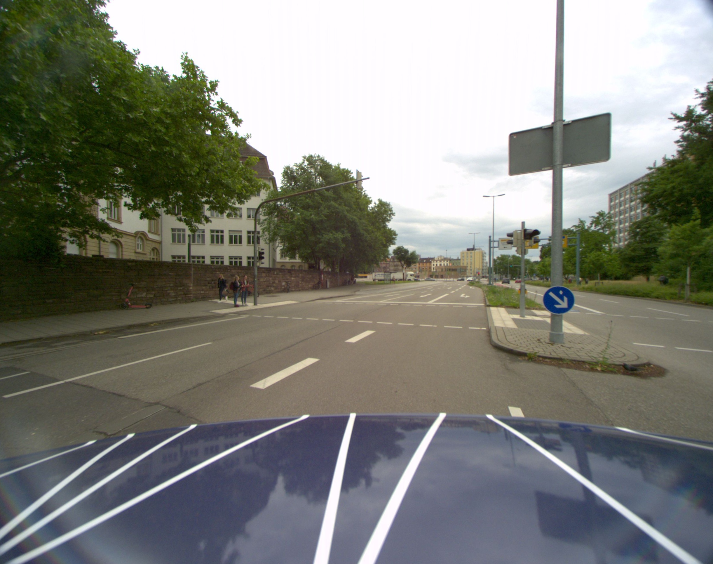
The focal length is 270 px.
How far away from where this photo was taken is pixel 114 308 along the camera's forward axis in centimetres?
1163

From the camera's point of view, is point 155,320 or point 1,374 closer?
point 1,374

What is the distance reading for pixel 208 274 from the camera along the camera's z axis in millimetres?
16332

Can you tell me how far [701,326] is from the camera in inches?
375

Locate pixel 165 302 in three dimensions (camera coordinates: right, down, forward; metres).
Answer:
(-10.03, 1.05, 13.80)

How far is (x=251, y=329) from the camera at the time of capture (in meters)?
8.77

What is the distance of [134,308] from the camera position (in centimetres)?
1189

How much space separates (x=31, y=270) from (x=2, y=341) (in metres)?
3.64

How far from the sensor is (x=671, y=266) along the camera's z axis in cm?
3219

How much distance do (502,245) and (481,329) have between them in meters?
36.6

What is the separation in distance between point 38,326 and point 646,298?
3345cm

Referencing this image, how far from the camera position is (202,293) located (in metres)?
16.0

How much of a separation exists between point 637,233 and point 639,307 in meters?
41.4

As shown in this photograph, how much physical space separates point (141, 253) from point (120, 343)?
2842 centimetres

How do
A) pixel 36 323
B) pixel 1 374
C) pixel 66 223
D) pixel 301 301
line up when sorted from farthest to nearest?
pixel 301 301 > pixel 66 223 > pixel 36 323 > pixel 1 374

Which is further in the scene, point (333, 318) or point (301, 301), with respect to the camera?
point (301, 301)

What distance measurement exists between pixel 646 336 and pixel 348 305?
39.1 feet

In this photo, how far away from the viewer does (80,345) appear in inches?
272

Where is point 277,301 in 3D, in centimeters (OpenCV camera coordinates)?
(-532, 133, 1780)

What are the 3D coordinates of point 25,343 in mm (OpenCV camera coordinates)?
(-8688, 1621, 6852)

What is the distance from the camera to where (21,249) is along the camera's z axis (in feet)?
28.6

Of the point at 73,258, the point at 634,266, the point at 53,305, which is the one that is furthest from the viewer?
the point at 634,266

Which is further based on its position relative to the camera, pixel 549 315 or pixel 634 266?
pixel 634 266
